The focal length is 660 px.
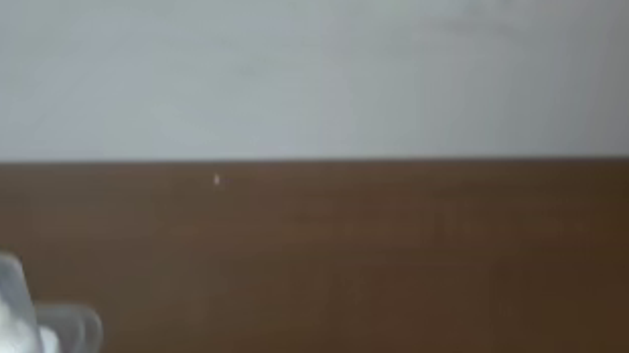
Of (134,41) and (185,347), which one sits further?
(134,41)

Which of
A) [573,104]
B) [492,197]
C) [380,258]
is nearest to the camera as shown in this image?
[380,258]

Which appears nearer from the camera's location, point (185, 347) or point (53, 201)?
point (185, 347)

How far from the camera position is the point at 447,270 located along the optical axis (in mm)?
493

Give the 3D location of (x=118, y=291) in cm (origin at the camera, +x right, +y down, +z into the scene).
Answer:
(-14.2, 8.3, 47.8)

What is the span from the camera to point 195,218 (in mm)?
568

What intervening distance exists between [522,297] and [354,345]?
126mm

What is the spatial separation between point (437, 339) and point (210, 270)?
173 millimetres

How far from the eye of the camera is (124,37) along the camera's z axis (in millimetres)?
615

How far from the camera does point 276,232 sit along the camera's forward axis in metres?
0.55

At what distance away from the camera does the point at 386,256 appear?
1.674 ft

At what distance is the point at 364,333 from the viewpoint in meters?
0.43

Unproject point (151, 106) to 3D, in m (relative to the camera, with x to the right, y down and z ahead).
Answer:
(-0.163, -0.070, 0.645)

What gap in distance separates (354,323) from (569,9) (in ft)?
1.15

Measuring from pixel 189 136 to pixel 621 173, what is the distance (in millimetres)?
409

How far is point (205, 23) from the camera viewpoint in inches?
23.90

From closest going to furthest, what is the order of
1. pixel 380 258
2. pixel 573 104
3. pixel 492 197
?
pixel 380 258 < pixel 492 197 < pixel 573 104

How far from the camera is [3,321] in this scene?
0.837 ft

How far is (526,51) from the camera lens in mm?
610

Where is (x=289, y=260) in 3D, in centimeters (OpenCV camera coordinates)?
(-2.0, 6.3, 51.0)

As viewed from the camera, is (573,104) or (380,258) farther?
(573,104)

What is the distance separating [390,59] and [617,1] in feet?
0.67

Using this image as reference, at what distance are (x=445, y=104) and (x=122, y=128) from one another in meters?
0.32
